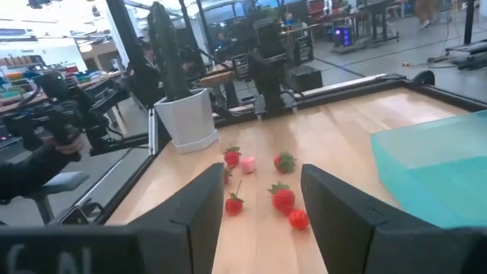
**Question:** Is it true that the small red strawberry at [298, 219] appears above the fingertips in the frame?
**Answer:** No

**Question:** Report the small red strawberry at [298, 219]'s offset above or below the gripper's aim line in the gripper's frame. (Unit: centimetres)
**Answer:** Down by 15.1 centimetres

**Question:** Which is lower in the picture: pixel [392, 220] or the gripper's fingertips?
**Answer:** Pixel [392, 220]

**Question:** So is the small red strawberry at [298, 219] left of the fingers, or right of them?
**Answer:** Right

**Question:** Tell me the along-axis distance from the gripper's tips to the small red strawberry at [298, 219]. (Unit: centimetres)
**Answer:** 15.8 centimetres

